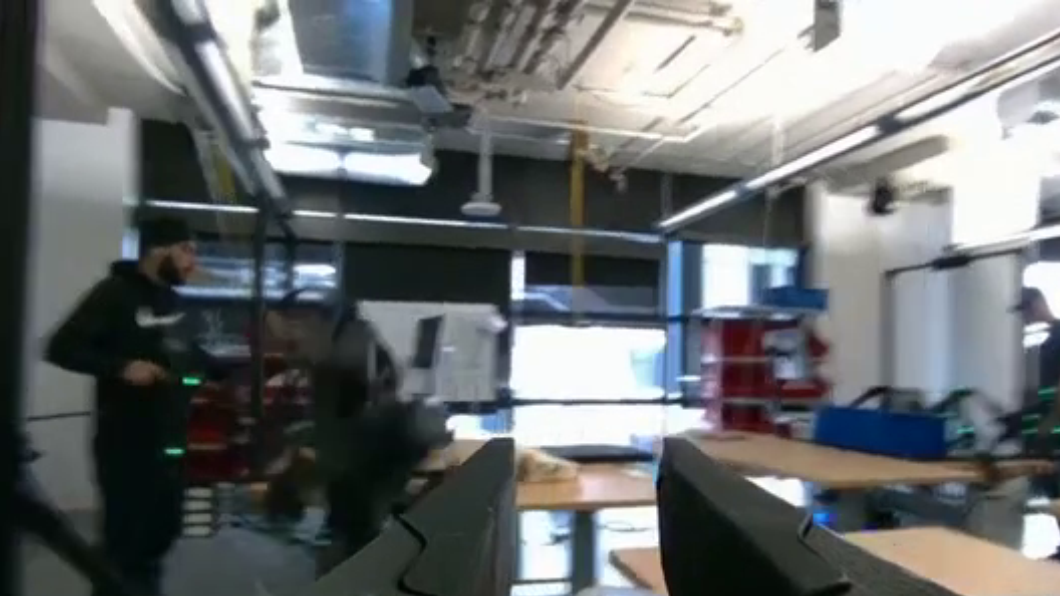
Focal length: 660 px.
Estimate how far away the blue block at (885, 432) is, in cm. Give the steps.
True size ≈ 60.0 cm
Opposite edges: (813, 426), (949, 439)
Apparent size = √((949 − 813)² + (439 − 426)²) = 137 px
Depth = focal length × true size / apparent size = 660 × 60.0 / 137 = 289.1 cm
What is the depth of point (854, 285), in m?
4.899
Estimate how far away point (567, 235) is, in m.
4.980
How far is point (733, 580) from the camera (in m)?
0.074
